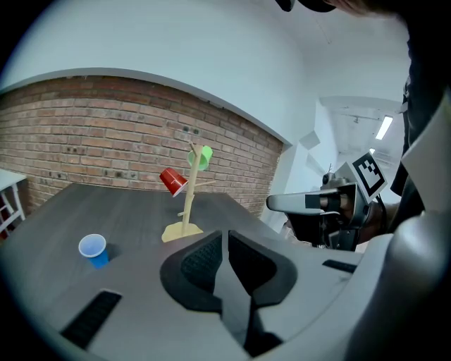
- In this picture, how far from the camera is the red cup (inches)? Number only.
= 11.9
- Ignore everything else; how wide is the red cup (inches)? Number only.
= 2.1
